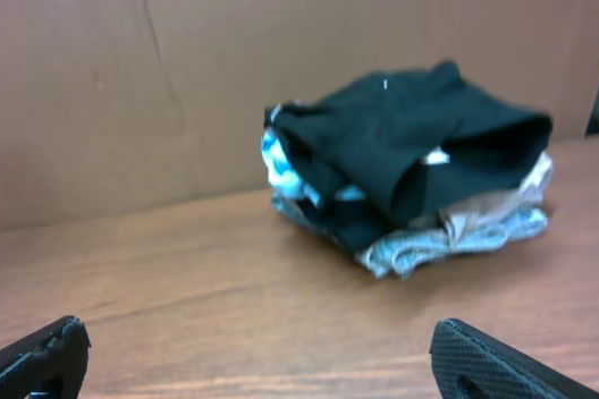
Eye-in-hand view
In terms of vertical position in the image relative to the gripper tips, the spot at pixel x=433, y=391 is further down.
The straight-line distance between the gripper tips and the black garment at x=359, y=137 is 26 centimetres.
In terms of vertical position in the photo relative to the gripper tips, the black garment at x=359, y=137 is further up.
